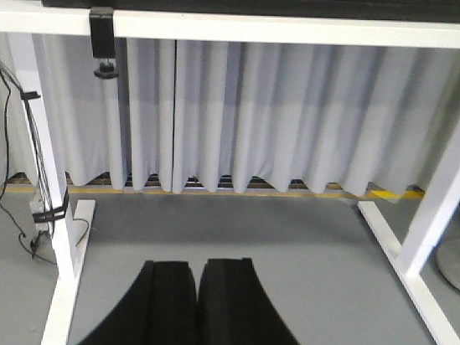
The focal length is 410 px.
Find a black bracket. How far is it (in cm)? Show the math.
Pixel: (101, 16)
Opposite edges: (92, 43), (114, 42)
Apparent size = √((114 - 92)² + (43 - 42)²) = 22 px
Real size ≈ 3.0 cm
Depth = focal length · real size / apparent size = 410 · 3.0 / 22 = 55.9 cm
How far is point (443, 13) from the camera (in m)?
0.619
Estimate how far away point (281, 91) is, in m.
1.409
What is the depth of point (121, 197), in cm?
158.1
